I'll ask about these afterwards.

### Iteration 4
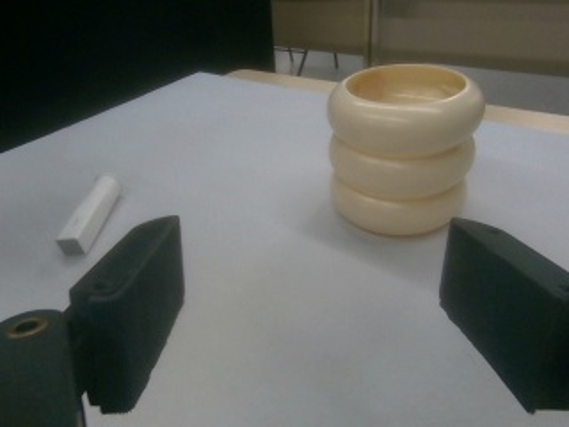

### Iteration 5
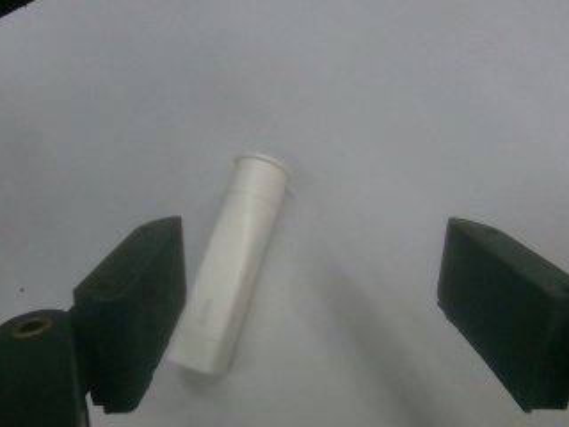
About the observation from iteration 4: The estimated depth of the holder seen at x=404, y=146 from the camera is 24 cm.
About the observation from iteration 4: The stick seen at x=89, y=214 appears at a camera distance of 32 cm.
